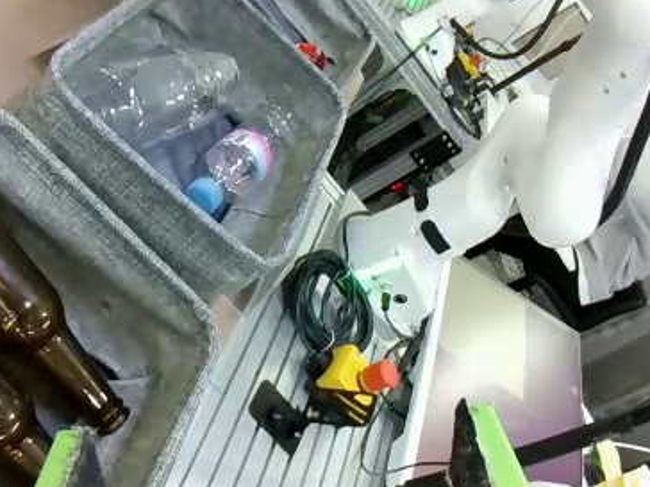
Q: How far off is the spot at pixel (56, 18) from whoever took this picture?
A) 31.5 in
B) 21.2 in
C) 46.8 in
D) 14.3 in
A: B
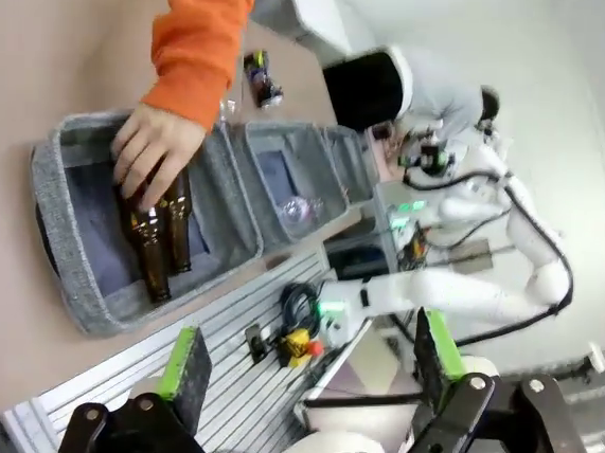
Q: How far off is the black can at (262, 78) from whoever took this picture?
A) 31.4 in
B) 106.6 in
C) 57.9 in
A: A
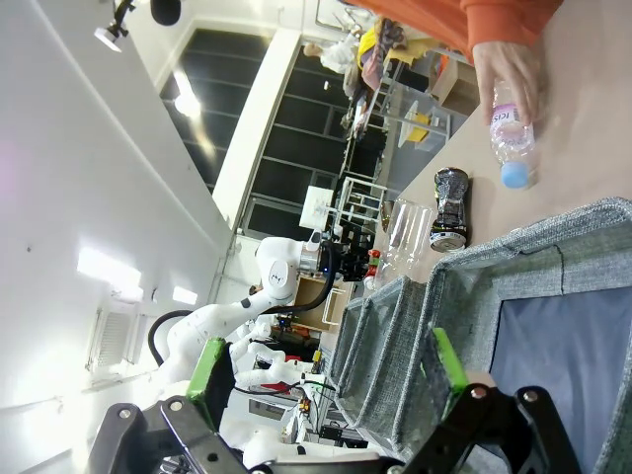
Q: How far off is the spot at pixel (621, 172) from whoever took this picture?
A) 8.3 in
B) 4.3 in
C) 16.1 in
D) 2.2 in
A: A
